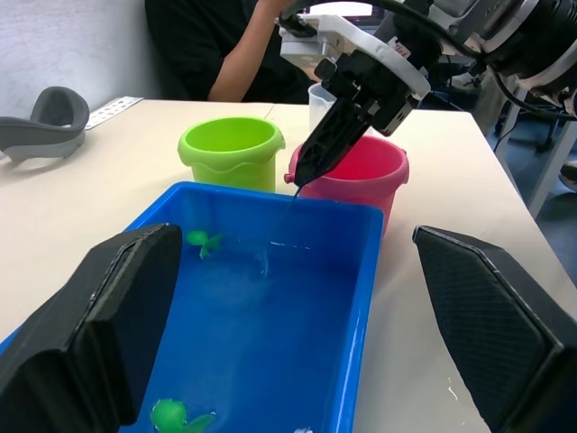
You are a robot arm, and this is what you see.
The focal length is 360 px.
- What distance separates the point at (253,156) from the camera?
- 367 millimetres
- From this vantage point, how far off is the point at (22,58)?
- 654 millimetres
- What's the camera's distance to the point at (177,201)?
- 332 millimetres
- Can you see whether the point at (217,197) or the point at (337,79) is farther from the camera?
- the point at (217,197)
- What is the Euclidean distance between the point at (22,58) and the point at (217,197)?
- 605 millimetres
- depth from camera for the point at (214,381)
- 241 millimetres
- Measure the straight-line distance from the point at (337,79) to the point at (177,201).
- 185 millimetres
